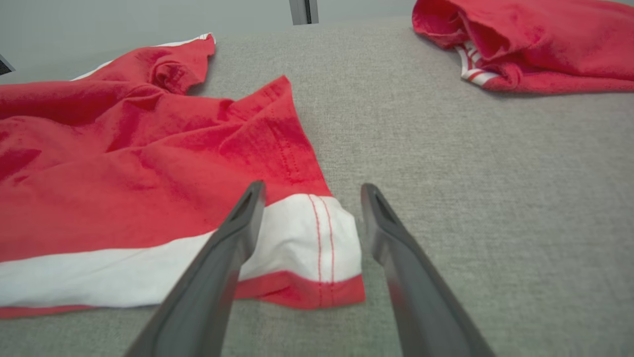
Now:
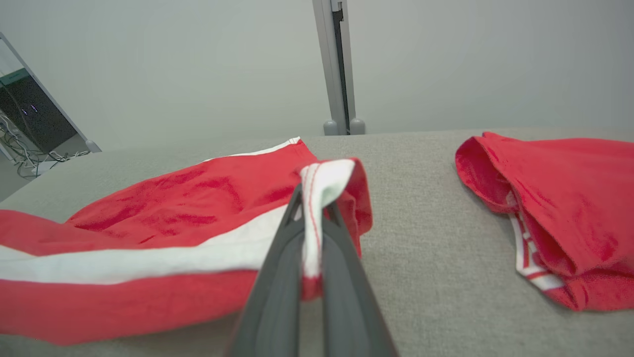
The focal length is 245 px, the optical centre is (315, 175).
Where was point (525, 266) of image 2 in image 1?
[468, 69]
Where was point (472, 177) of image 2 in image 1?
[426, 27]
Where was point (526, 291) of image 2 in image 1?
[469, 89]
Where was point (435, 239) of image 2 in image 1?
[392, 67]
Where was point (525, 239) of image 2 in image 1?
[469, 56]
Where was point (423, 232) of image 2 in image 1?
[381, 64]
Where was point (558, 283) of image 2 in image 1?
[496, 75]
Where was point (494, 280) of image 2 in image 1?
[442, 85]
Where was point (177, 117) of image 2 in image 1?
[121, 37]
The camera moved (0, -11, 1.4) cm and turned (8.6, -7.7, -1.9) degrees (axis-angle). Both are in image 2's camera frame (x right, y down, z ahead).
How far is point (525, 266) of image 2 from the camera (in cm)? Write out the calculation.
In image 1: (468, 69)
Lens distortion: too large to triangulate
Depth by eye ~ 16.4 cm
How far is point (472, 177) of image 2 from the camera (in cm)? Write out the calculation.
In image 1: (426, 27)
Lens distortion: small
With the camera's turn undone = (426, 27) rotated by (-8.6, 7.7, 1.9) degrees = (462, 69)
Shift in y = 69 - 177 = -108 px
Pixels from centre = 69 - 175 = -106 px
Depth = (focal length * move down - pixels from centre * move ahead) / shift = (245 * (-11) - (-106) * 1.4) / (-108) = (-2695 - (-148.4)) / (-108) = -2546.6 / (-108) = 23.6 cm
